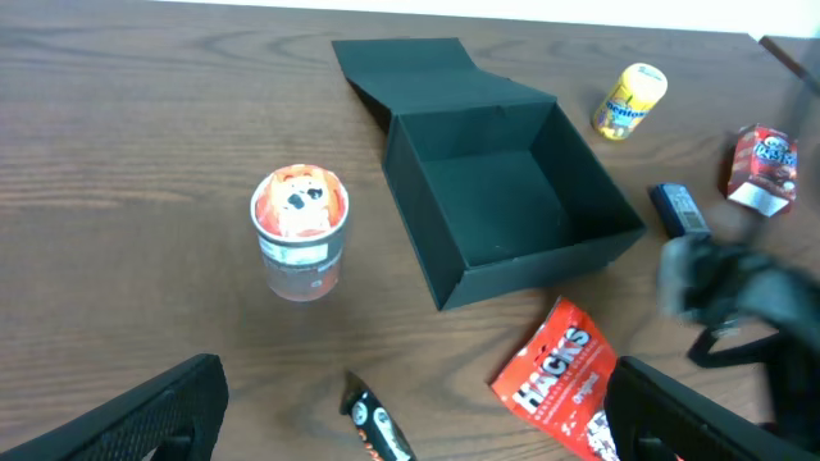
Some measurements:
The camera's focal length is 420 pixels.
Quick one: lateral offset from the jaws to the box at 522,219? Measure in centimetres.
right: 12.1

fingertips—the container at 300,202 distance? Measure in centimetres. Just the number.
23.4

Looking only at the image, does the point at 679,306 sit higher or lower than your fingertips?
higher

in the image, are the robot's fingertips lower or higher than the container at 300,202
lower

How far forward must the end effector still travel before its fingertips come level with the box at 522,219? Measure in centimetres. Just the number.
35.2

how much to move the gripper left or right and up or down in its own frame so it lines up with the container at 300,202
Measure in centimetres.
left: 8.3, down: 4.5

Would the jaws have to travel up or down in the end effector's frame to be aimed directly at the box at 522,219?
down

